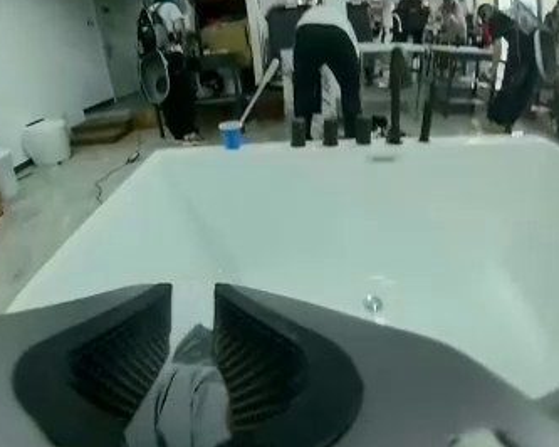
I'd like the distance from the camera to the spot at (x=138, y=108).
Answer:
2.766 meters.
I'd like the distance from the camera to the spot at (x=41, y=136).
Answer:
1.748 meters.
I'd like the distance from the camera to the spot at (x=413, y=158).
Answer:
0.751 meters.
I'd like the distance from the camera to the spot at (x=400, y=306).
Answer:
0.846 meters.
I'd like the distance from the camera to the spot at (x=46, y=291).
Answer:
0.334 meters.
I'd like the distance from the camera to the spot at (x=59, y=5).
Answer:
1.693 meters.
